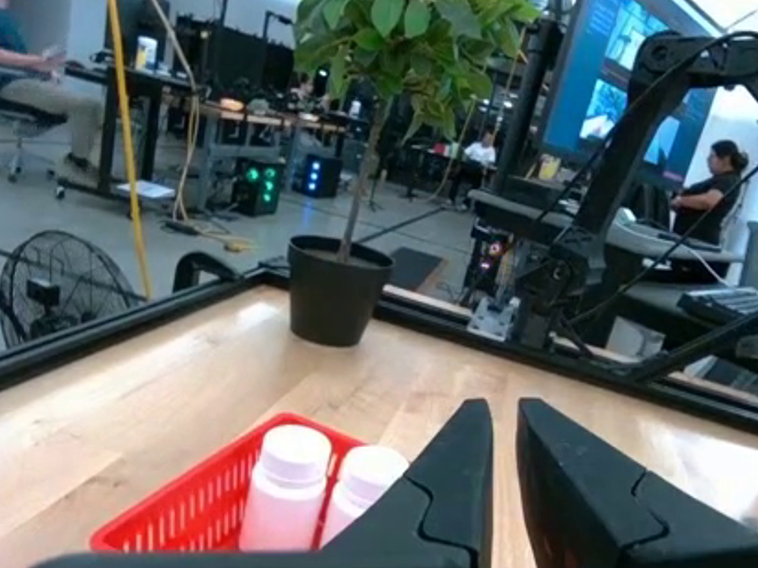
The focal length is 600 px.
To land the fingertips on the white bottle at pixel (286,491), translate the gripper 3.5 inches to the left, 5.1 inches down and 6.0 inches forward.
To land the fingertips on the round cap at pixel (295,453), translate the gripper 3.4 inches to the left, 4.5 inches down and 6.5 inches forward.
